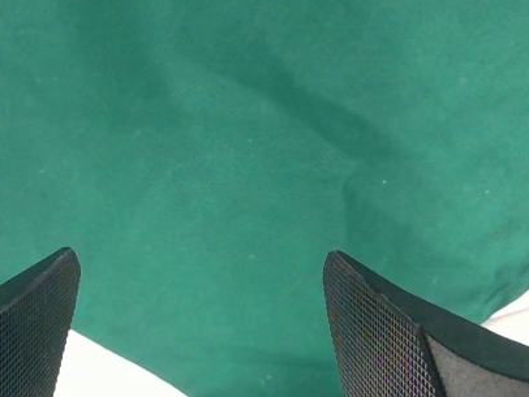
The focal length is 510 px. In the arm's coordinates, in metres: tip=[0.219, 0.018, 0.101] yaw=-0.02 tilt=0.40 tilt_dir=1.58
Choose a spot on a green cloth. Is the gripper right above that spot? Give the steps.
Green cloth: at (205, 85)
Spot straight below the gripper: (204, 148)
Offset right in the picture ~ 0.000 m
Offset up in the picture ~ 0.029 m
Picture right, in the arm's axes = (cos(yaw), sin(yaw)) = (cos(-0.02), sin(-0.02)) = (1.000, -0.020)
Picture up, in the arm's axes = (-sin(yaw), cos(yaw)) = (0.020, 1.000)
Move = offset right * picture right + offset up * picture up = 0.000 * (1.000, -0.020) + 0.029 * (0.020, 1.000) = (0.001, 0.029) m
New position = tip + move = (0.219, 0.018) + (0.001, 0.029) = (0.220, 0.047) m
Length of the move = sqrt(0.001**2 + 0.029**2) = 0.029 m
Lined up (within 0.02 m)? 0.029 >= 0.02, so no
